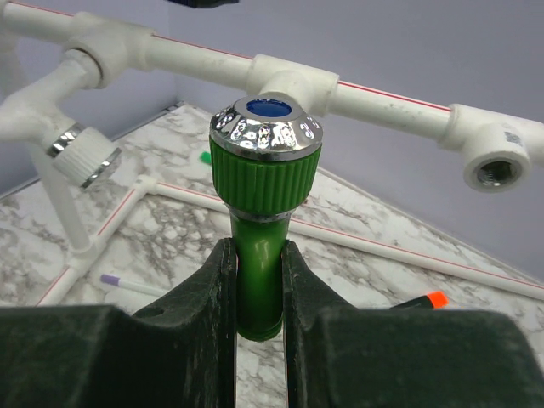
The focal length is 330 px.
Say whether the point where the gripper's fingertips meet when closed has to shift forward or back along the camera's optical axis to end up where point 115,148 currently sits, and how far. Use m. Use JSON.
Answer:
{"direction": "forward", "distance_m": 0.077}

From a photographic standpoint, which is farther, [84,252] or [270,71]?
[84,252]

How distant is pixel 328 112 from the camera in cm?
25.0

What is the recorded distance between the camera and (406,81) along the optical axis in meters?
0.59

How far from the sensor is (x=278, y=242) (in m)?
0.13

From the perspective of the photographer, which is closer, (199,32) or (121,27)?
(121,27)

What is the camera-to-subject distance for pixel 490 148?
0.21 metres

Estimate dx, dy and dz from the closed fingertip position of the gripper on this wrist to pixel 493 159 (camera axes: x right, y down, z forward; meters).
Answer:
(0.146, -0.050, 0.062)

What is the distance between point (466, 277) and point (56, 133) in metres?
0.68

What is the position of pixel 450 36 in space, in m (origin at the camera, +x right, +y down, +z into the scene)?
(0.273, -0.263, 0.511)

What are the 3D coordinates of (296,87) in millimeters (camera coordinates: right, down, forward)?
(15, -80, 226)

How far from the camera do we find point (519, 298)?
61.3 centimetres

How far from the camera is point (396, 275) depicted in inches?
24.13

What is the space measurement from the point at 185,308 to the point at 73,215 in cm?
46.5

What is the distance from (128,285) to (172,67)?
0.38m

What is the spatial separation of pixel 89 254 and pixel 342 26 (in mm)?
578

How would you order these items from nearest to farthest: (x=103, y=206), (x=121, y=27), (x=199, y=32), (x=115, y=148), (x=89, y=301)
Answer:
(x=115, y=148), (x=121, y=27), (x=89, y=301), (x=103, y=206), (x=199, y=32)

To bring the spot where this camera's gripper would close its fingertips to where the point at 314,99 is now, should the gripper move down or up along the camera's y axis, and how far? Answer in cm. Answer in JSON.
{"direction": "up", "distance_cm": 9.7}

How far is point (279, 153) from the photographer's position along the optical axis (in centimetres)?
10.0

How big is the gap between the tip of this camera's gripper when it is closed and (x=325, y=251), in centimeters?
49.8

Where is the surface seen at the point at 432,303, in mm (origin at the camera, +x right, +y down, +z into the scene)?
(269, 167, 565)

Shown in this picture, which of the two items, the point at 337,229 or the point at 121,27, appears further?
the point at 337,229

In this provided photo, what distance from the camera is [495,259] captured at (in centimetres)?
67.5

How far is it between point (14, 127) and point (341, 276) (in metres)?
0.52

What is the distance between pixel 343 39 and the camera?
60.4cm

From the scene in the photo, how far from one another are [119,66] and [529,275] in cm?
79.1

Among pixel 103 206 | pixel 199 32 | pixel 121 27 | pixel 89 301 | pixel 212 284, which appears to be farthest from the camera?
pixel 199 32
